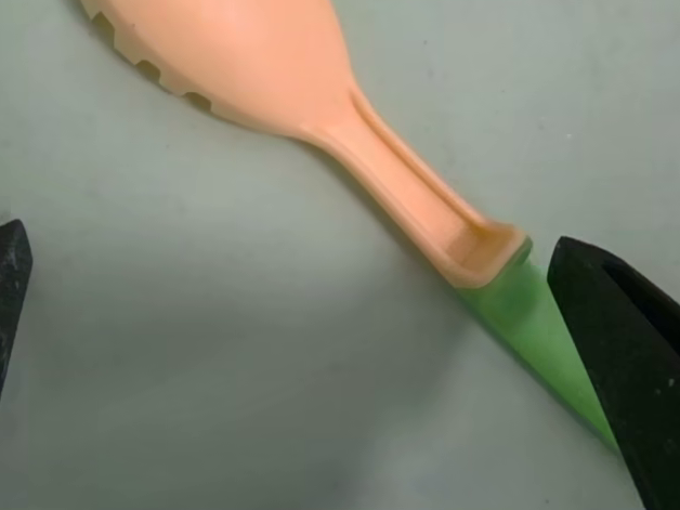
the pale slotted spoon at pixel <236, 26> camera distance:
11.5 centimeters
the point at <580, 443> distance from lens:
15.6 centimeters
the point at <638, 334> or the point at <192, 101> in front:
the point at <638, 334>
the point at <638, 334> / the point at <467, 322> distance:
4.9 centimeters
